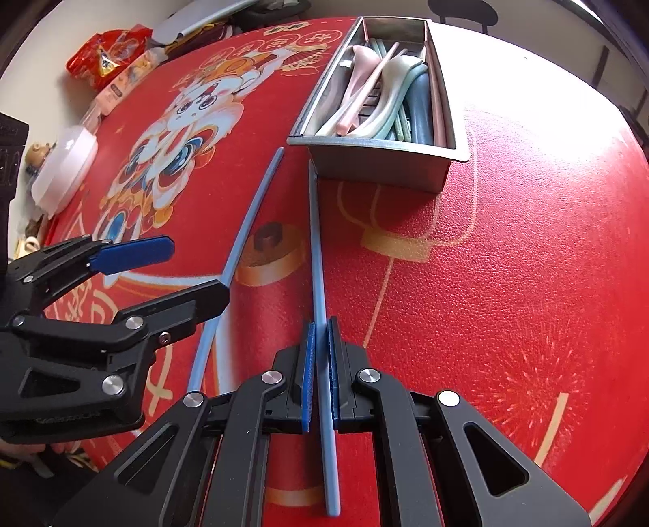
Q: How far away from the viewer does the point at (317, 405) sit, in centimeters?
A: around 11.6 centimeters
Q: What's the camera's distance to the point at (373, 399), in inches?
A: around 2.8 inches
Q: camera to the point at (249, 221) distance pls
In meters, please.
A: around 0.160 meters
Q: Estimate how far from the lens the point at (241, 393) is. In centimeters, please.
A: around 6.9 centimeters
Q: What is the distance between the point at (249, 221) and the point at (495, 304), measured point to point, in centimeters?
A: around 15.8 centimeters
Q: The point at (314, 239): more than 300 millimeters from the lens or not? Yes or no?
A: no
